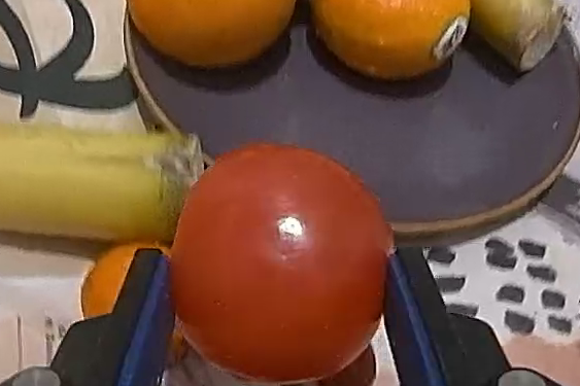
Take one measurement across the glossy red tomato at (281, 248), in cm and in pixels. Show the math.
Physical size: about 4.5 cm
Edge pixels: (261, 381), (297, 148)
Size in pixels = sqrt((297 - 261)^2 + (381 - 148)^2) = 236 px
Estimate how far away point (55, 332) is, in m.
0.18
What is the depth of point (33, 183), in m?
0.18
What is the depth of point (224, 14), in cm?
21.6
